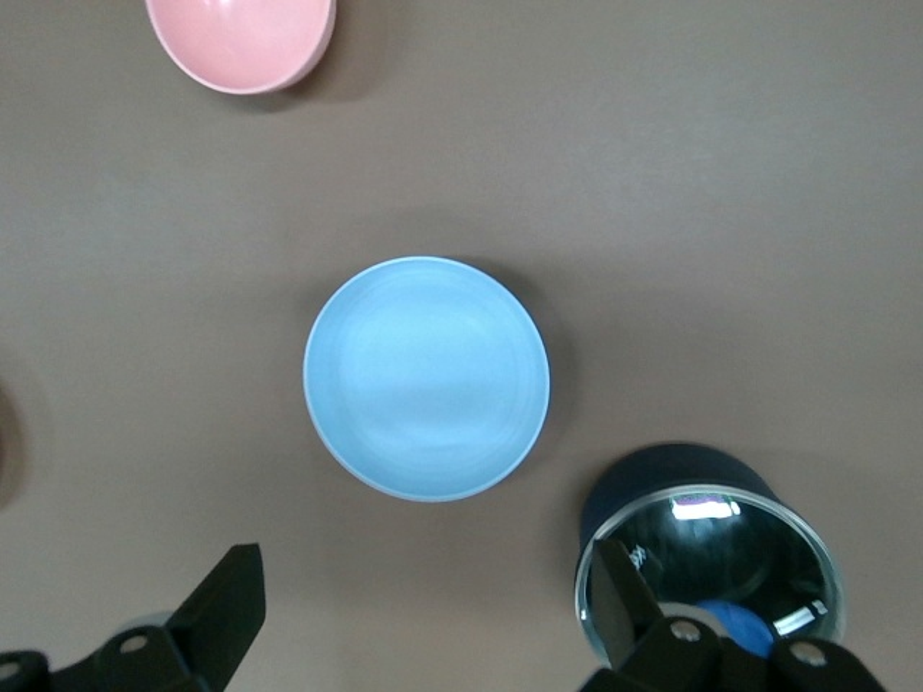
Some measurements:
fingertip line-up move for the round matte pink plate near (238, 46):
Left: 16.4 centimetres / up: 26.3 centimetres.
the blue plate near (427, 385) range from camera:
46.9 centimetres.
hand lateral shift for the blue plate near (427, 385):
Left: 1.8 centimetres.
